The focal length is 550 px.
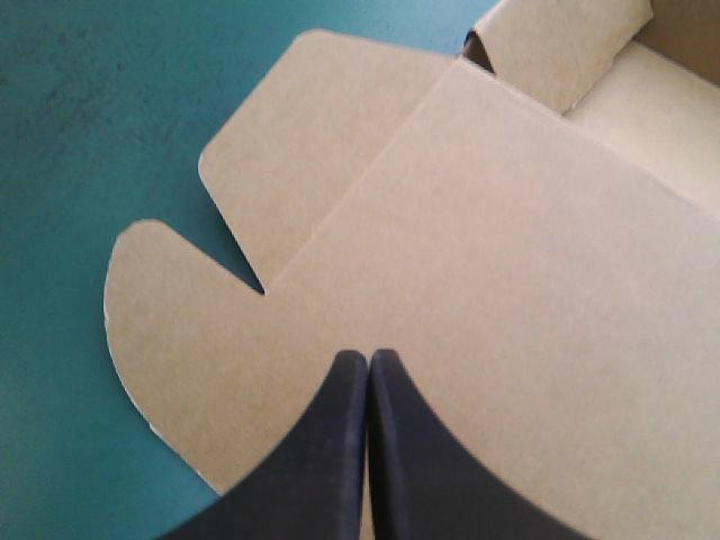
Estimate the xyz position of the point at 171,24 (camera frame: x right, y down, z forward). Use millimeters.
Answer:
(-149, -175, 447)

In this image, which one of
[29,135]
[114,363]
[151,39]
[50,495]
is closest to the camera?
[50,495]

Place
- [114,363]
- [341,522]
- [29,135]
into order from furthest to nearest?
[29,135] > [114,363] > [341,522]

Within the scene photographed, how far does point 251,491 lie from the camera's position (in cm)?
6.9

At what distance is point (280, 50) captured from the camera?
0.440m

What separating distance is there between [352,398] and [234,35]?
0.411 meters

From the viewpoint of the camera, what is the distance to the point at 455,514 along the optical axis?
6.4cm

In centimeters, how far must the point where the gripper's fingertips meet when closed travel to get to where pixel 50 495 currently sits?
26.2

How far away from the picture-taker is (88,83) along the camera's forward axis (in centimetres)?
41.9

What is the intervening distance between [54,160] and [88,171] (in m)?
0.026

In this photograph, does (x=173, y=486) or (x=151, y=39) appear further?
(x=151, y=39)

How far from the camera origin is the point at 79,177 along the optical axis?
1.257 feet

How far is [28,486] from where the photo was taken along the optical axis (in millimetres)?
299

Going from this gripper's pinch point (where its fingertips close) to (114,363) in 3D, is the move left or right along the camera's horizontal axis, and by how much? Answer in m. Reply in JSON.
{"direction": "left", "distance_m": 0.145}

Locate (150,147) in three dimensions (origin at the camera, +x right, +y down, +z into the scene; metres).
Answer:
(-0.148, -0.068, 0.396)

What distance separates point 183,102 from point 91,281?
0.148m

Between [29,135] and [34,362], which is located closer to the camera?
[34,362]

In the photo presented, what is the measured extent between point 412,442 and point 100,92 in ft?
1.356

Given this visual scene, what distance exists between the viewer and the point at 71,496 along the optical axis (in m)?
0.298

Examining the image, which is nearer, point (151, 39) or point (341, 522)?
point (341, 522)

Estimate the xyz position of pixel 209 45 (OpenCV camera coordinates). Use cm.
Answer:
(-11.7, -15.6, 43.9)

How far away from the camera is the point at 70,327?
0.338 metres

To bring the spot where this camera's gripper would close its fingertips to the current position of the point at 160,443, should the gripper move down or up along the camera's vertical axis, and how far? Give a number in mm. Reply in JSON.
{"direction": "down", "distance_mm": 79}

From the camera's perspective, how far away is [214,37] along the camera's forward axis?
0.443m

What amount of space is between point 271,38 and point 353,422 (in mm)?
411

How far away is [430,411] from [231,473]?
240 mm

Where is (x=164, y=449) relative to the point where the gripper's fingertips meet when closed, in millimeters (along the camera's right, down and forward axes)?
(-109, 82, 188)
